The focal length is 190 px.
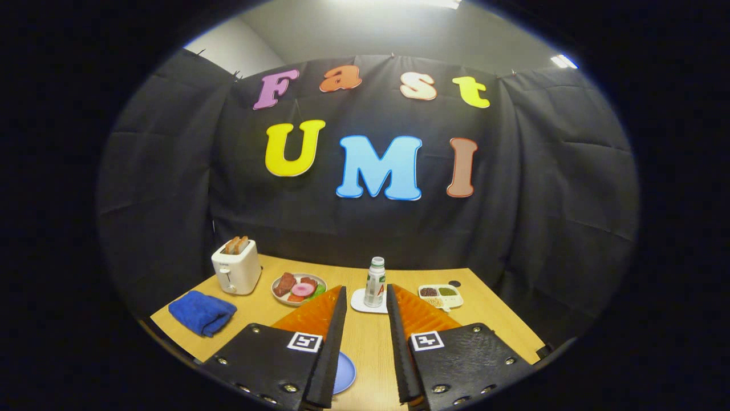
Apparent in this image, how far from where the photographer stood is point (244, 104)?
26.85 inches

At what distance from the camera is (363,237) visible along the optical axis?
2.528ft

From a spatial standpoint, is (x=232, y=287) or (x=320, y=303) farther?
(x=232, y=287)

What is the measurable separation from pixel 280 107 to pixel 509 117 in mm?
1131

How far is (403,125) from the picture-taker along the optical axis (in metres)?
0.681

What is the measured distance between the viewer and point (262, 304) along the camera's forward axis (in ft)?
1.501

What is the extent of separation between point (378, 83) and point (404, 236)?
0.796 m

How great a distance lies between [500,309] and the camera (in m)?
0.448

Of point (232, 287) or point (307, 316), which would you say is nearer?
point (307, 316)

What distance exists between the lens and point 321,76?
651 mm

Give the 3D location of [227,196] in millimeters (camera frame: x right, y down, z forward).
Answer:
(-752, -99, 775)

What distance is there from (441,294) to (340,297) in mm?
594

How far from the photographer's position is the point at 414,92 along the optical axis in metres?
0.651

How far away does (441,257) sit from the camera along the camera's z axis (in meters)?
0.771

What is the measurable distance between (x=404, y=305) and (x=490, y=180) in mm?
812

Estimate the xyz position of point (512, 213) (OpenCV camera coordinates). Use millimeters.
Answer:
(661, 4, 685)

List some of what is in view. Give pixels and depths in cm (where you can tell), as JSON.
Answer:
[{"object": "grey ceiling", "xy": [365, 28]}, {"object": "blue plate", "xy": [345, 372]}, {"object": "light wooden table", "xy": [365, 342], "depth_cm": 36.3}, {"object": "pale wall", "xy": [239, 48]}]

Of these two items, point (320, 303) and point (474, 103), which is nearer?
point (320, 303)
